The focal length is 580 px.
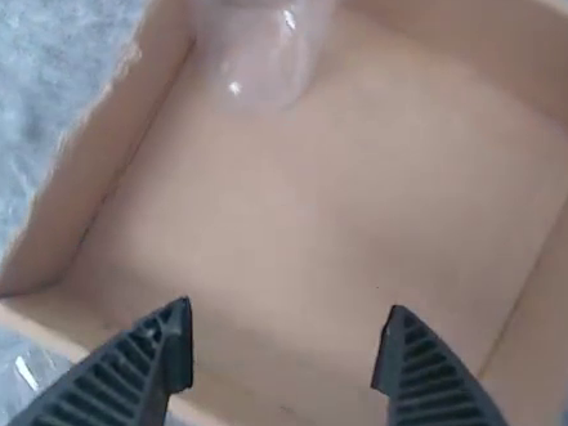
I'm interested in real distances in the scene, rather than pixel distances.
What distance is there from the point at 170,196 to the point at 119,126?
0.120ft

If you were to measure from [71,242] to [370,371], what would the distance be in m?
0.11

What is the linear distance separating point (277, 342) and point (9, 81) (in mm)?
139

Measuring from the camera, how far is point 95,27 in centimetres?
22.0

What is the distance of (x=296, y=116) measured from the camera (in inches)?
8.62

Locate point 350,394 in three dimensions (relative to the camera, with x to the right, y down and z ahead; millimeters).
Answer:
(24, 65, 207)

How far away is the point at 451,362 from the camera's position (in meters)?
0.11

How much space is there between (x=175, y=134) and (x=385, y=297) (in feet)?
0.32

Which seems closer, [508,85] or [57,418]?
[57,418]

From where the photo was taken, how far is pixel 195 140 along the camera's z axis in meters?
0.21

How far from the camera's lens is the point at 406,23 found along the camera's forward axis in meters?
0.22

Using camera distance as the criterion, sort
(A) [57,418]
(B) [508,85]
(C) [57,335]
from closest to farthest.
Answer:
(A) [57,418] < (C) [57,335] < (B) [508,85]

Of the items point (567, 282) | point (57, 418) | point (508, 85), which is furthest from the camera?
point (508, 85)

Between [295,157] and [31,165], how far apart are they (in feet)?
0.32

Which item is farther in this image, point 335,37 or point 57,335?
point 335,37

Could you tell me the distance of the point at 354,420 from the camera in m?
0.21

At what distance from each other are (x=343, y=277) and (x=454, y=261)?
0.134ft

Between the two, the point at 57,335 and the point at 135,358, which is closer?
the point at 135,358

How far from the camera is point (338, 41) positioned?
0.733ft

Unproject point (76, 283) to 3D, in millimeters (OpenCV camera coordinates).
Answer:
(-74, 25, 204)

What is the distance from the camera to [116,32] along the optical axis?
0.22 meters

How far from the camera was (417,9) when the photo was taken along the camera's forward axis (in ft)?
0.69

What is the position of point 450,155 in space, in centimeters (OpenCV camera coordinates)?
(6.1, -2.1, 22.0)
